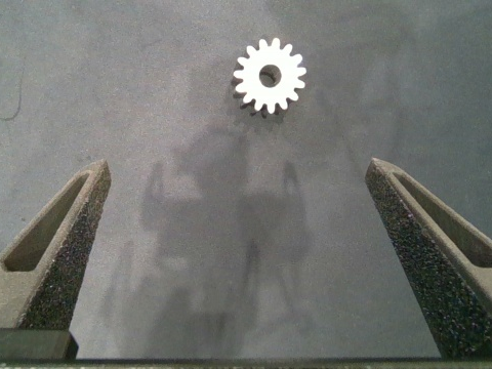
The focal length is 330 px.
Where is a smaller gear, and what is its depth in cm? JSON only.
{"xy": [270, 75], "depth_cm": 24.9}
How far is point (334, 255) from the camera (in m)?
0.28
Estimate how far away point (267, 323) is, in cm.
28.6
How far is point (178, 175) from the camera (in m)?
0.27
